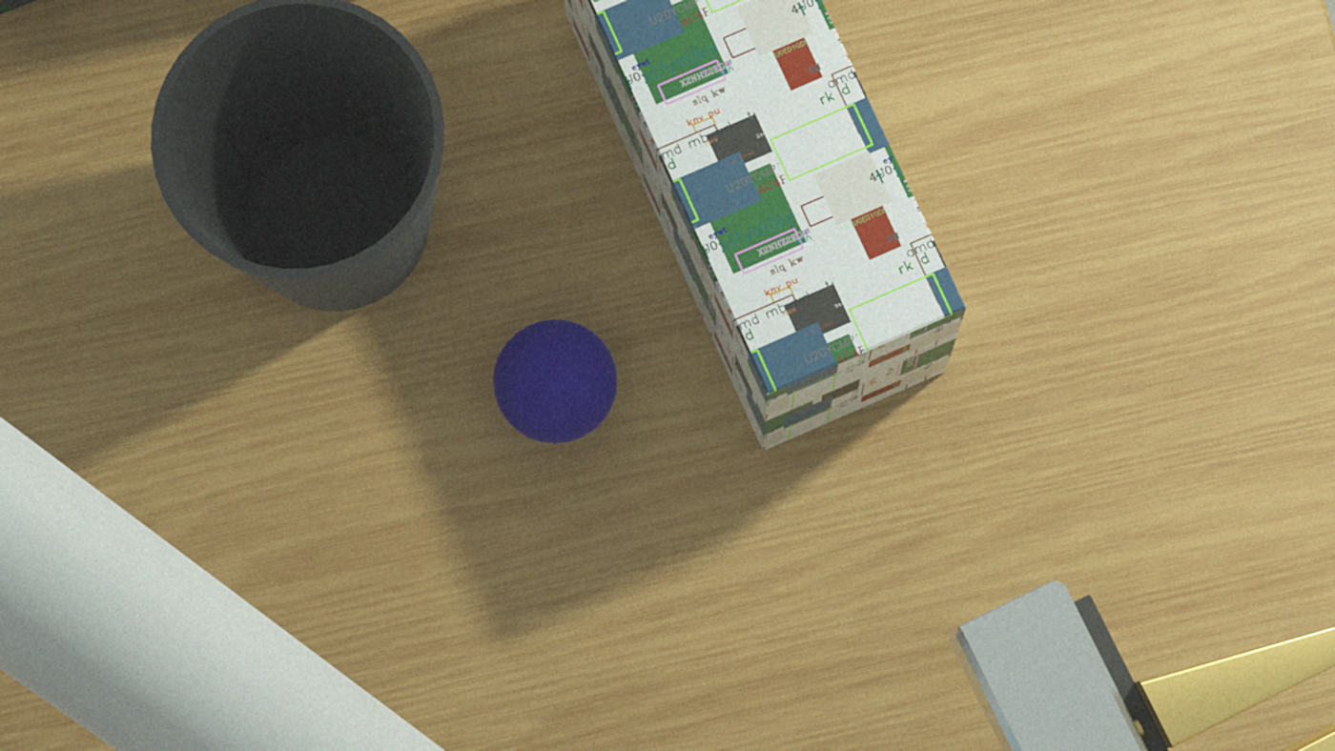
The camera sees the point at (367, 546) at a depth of 112.5 cm.
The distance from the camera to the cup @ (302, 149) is 114.6 cm.
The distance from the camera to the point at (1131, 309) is 113.6 cm.
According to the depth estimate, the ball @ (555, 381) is 109.4 cm from the camera.
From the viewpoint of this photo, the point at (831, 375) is 104.9 cm away.
